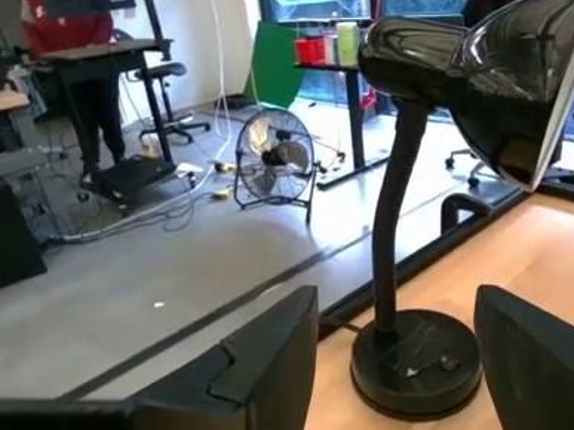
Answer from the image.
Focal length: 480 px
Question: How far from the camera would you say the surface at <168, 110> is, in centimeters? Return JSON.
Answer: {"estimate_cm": 415.0}

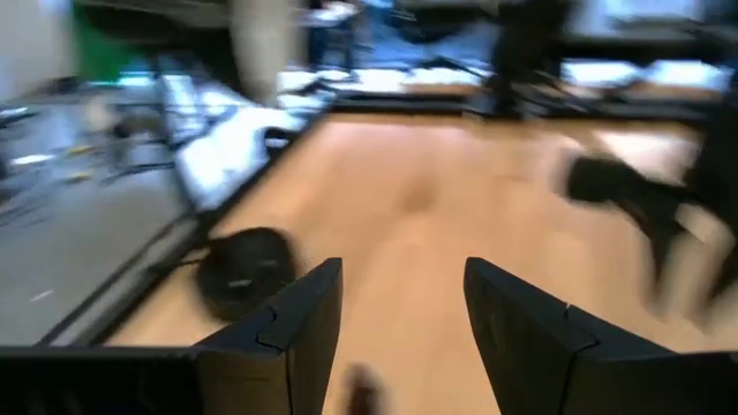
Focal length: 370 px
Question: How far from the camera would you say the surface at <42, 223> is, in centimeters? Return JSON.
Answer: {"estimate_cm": 218.7}

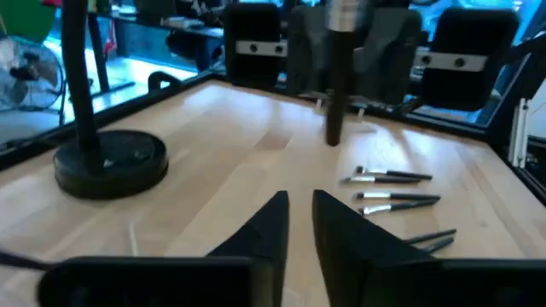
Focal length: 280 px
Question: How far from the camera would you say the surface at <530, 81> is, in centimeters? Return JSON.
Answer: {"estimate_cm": 56.6}

